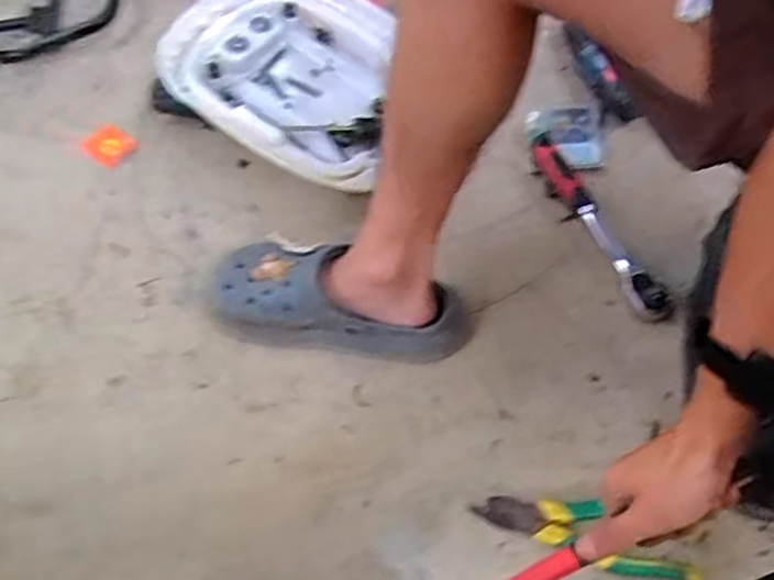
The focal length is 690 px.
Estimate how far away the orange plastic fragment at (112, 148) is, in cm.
91.5
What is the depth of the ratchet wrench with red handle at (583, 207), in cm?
74.7
